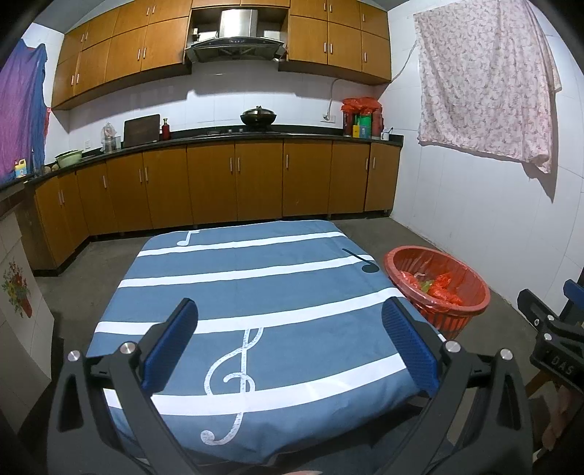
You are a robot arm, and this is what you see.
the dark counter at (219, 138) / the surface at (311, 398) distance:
1.70 metres
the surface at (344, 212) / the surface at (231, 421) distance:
2.02 metres
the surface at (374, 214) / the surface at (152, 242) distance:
2.14 metres
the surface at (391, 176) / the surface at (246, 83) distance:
1.71 metres
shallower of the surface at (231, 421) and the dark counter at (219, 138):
The surface at (231, 421)
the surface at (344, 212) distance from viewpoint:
2.06 metres
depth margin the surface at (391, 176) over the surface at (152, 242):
1.46 metres
